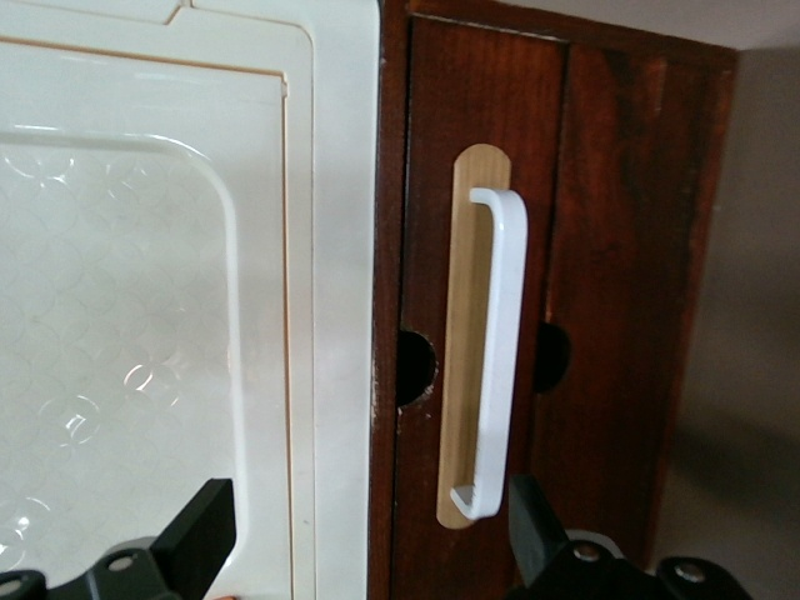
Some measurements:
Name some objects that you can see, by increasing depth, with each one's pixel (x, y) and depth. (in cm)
1. white plastic drawer unit: [186, 186]; 19.4 cm
2. dark wooden cabinet: [611, 136]; 24.8 cm

